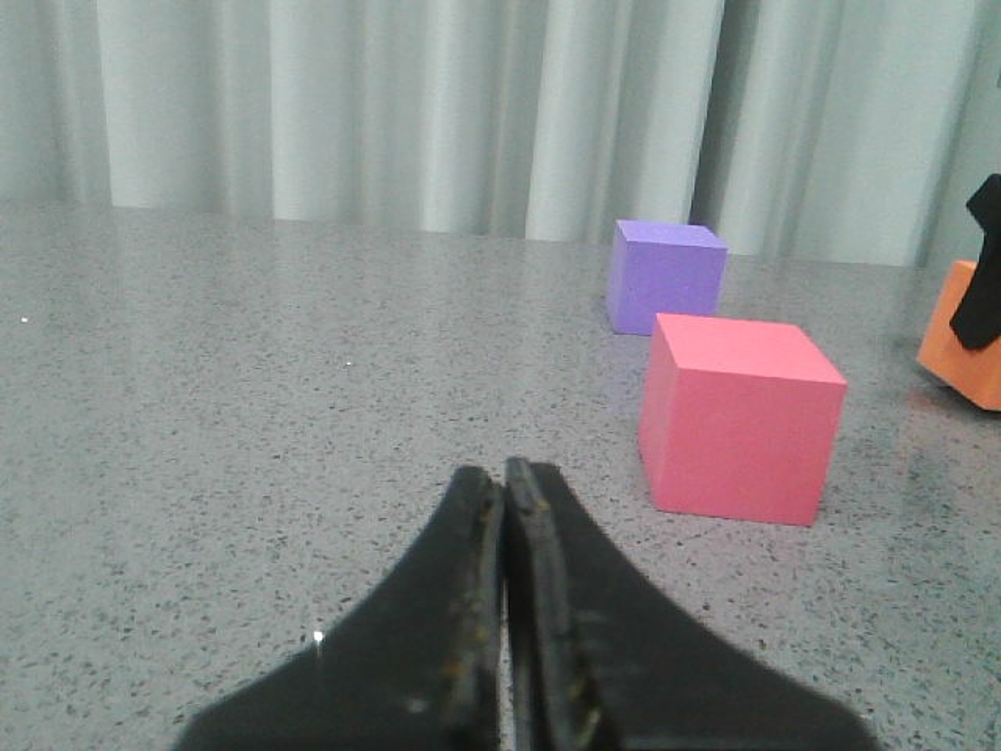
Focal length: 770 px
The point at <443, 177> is 5cm above the work surface.
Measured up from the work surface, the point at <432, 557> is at 11cm.
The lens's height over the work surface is 16cm.
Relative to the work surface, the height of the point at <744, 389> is 5cm.
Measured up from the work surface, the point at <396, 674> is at 11cm.
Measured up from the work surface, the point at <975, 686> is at 0cm.
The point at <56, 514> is 0cm above the work surface.
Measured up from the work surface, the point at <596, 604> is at 11cm.
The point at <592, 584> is 11cm above the work surface.
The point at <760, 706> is 12cm above the work surface.
